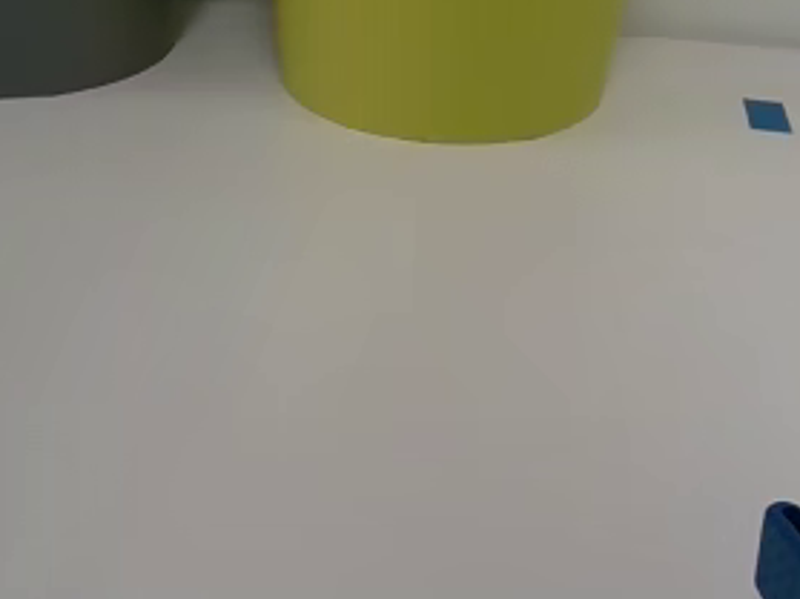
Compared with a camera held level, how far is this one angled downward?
32°
